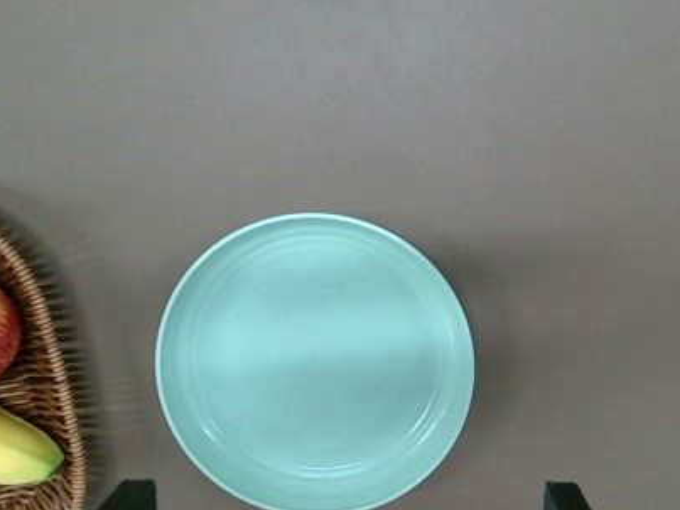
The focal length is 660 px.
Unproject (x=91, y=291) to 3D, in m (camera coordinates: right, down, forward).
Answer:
(-0.159, 0.023, 0.435)

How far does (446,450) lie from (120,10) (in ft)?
1.10

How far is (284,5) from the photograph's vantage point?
0.39 m

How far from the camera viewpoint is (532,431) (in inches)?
16.93

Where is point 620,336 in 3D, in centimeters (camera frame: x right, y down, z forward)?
(18.3, 5.4, 41.4)

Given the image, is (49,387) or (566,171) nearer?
(566,171)

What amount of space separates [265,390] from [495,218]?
18.6 centimetres

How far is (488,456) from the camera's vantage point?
43.6 cm

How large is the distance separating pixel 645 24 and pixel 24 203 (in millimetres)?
401

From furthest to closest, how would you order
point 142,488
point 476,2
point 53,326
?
point 53,326 > point 476,2 > point 142,488

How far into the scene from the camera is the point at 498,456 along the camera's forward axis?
1.428 ft

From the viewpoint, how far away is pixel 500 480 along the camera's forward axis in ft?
1.44

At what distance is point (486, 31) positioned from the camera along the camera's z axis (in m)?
0.39

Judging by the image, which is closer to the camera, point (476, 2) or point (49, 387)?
point (476, 2)

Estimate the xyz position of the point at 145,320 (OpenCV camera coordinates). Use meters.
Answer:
(-0.125, 0.042, 0.436)

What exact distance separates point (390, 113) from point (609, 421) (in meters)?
0.25

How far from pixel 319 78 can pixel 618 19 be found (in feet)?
0.60

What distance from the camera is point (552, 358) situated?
420 millimetres

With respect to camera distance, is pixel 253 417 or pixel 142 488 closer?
pixel 142 488

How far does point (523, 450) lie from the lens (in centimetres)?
43.3

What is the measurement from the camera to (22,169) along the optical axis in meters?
0.42

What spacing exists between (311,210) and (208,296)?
8.4 centimetres

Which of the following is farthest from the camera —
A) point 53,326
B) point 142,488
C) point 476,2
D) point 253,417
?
point 253,417
